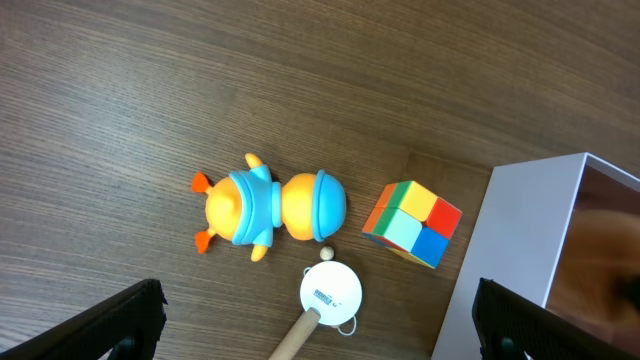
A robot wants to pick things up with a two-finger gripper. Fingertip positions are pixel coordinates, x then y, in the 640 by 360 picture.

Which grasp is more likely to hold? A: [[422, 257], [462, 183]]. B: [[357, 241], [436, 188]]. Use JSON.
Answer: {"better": "B", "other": "finger_hits_object"}

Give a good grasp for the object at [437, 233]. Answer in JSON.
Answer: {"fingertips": [[380, 259], [427, 186]]}

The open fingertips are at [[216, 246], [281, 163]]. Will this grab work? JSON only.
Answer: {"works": true}

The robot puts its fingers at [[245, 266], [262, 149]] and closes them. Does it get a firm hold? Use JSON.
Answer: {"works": true}

